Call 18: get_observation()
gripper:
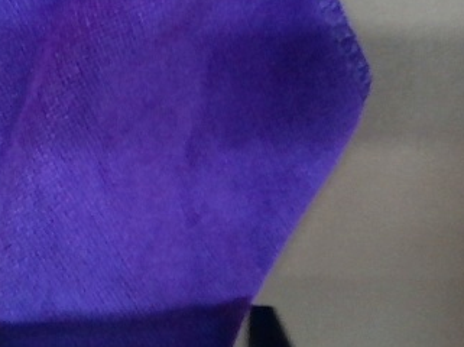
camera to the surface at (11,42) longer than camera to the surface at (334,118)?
nope
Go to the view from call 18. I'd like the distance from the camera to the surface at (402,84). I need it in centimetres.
about 15.8 cm
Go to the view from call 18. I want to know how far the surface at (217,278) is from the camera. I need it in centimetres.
about 15.0 cm
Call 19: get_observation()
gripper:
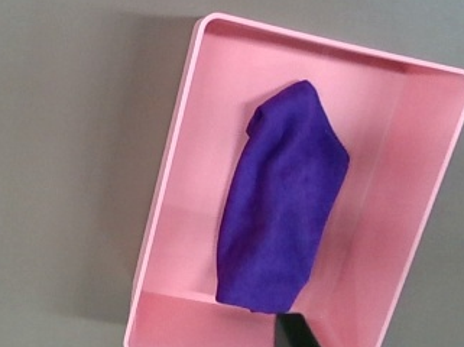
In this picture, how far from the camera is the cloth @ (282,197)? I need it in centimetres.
about 58.0 cm
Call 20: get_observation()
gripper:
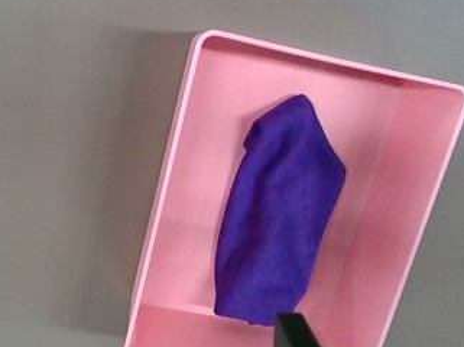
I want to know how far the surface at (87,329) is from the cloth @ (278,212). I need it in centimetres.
about 24.7 cm
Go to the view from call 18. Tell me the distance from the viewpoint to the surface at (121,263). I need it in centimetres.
about 13.4 cm
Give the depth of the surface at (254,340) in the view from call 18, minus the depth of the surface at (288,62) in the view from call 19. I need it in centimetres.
-41.4 cm
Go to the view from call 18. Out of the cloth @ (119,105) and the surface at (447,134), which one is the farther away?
the surface at (447,134)
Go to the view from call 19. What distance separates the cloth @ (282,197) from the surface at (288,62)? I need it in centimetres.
about 13.4 cm
